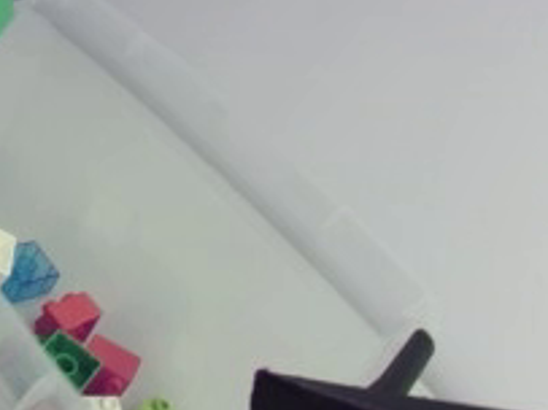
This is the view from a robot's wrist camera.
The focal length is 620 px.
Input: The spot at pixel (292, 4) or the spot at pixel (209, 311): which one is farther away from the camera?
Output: the spot at pixel (292, 4)
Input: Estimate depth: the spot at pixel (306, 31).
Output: 56.0 centimetres
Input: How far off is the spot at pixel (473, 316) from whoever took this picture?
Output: 53.5 centimetres
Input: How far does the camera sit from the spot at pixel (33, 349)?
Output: 13.6 centimetres
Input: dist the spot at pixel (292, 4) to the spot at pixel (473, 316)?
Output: 32.6 centimetres
